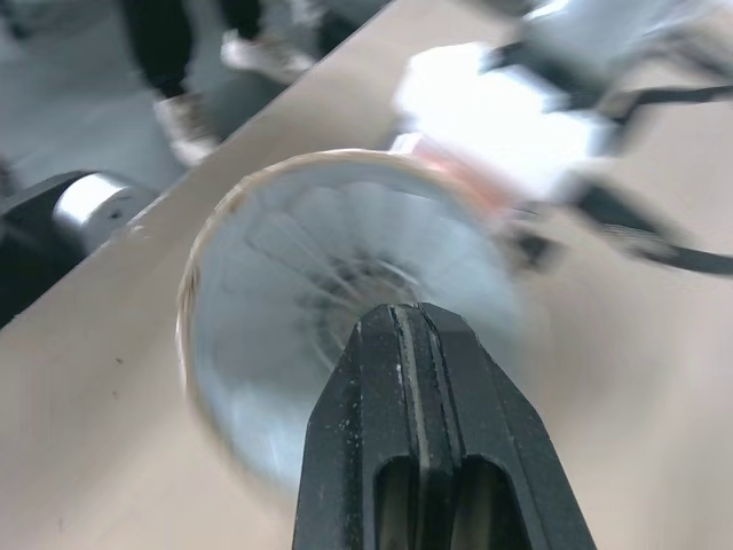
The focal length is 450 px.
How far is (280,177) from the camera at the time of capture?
9.7 cm

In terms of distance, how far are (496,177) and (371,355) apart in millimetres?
64

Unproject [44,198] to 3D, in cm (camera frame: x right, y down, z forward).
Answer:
(-25.7, -6.1, 35.6)

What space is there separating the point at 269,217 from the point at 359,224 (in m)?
0.023

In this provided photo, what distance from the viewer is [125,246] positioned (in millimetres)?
228

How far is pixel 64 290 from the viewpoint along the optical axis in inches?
8.39

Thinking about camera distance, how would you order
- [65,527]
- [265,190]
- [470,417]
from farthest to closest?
[65,527], [265,190], [470,417]

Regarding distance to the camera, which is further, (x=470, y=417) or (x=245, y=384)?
(x=245, y=384)

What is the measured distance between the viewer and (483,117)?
0.359ft

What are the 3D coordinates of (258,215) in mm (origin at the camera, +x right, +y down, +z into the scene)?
(-24, -13, 101)

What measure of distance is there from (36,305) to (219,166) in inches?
4.50

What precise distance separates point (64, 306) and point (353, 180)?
178mm

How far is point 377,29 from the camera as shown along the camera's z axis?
327 millimetres

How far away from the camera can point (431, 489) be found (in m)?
0.058

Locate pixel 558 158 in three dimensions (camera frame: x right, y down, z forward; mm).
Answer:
(45, -28, 106)

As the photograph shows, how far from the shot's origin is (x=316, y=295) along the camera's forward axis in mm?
124

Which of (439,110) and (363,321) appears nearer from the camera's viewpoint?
(363,321)

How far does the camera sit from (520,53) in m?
0.157

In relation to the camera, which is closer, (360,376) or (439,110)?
(360,376)

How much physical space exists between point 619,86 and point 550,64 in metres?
0.027

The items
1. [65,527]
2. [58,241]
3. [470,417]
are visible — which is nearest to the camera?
[470,417]

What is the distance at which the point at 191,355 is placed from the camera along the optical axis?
0.325 ft

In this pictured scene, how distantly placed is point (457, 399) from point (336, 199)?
6.1 cm
